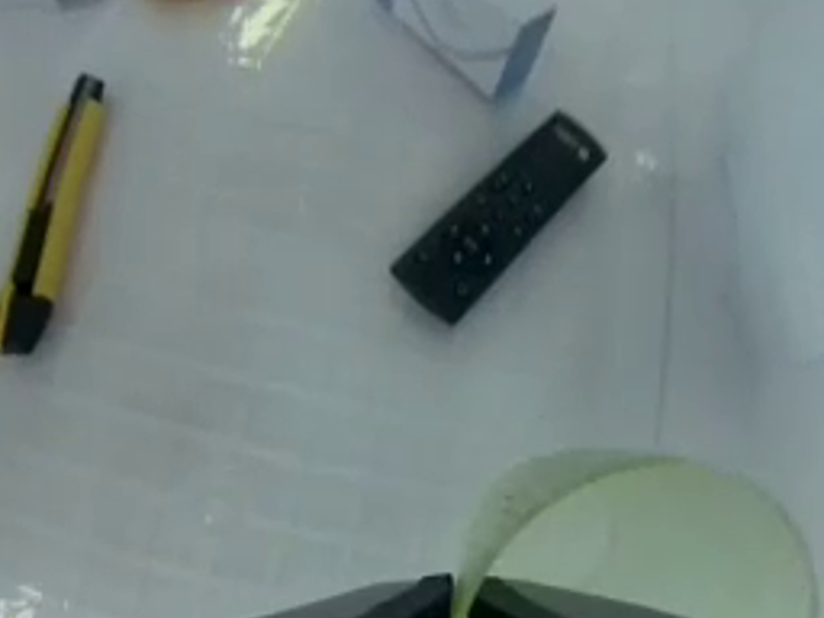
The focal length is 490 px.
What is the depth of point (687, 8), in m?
0.358
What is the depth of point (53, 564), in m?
0.188
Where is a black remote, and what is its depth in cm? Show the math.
Position in the image: (503, 217)
Edges: (473, 187), (530, 244)
Apparent size = √((530 − 473)² + (244 − 187)²) = 81 px
True size ≈ 4.6 cm
Depth = focal length × true size / apparent size = 490 × 4.6 / 81 = 27.8 cm
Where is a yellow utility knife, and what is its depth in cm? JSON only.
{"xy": [53, 217], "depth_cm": 22.0}
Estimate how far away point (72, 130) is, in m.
0.231
